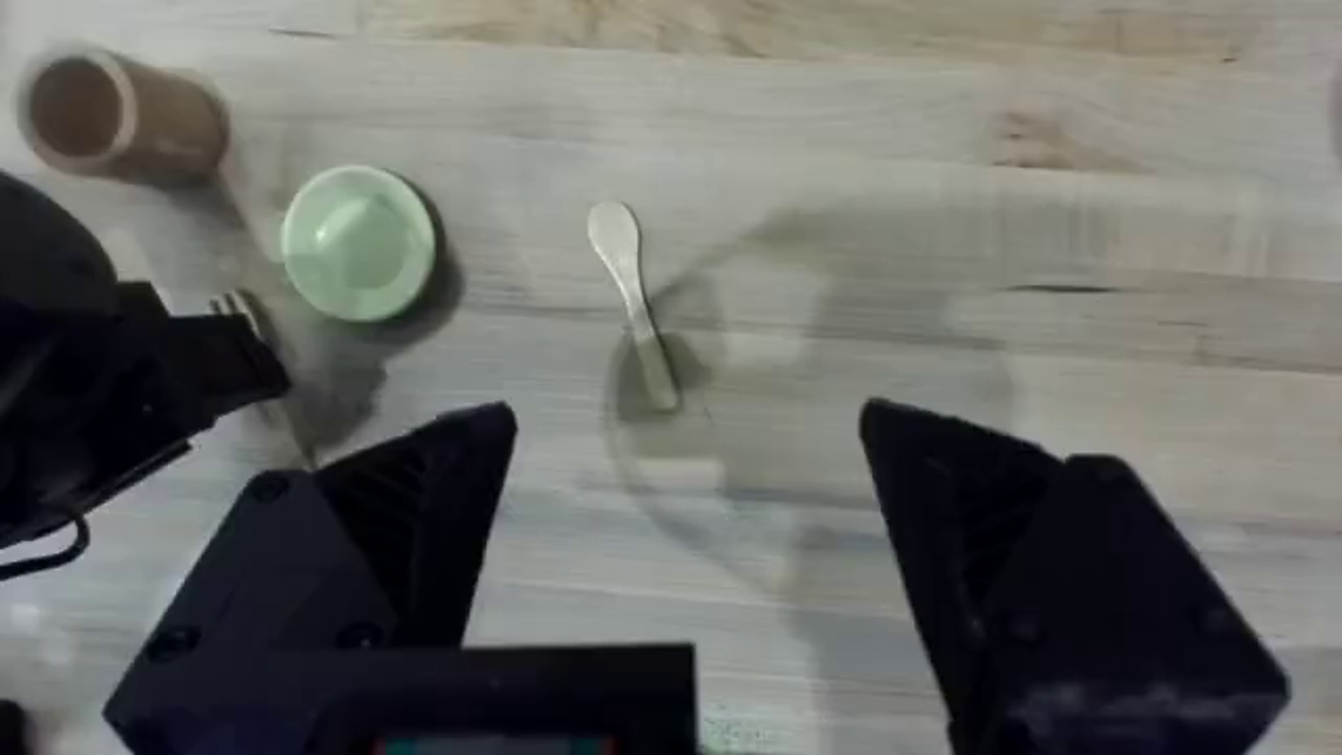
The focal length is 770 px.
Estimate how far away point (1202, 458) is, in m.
0.392
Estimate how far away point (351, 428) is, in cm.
41.3
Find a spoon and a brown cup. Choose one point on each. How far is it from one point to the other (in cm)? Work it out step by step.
Spoon: at (636, 300), depth ≈ 39.6 cm
Brown cup: at (114, 116), depth ≈ 37.9 cm
Offset across the image ≈ 27.3 cm
Depth offset = 39.6 - 37.9 = 1.7 cm
Distance = sqrt(offset across the image^2 + depth offset^2) = sqrt(27.3^2 + 1.7^2) = 27.4 cm
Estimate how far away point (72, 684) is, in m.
0.439
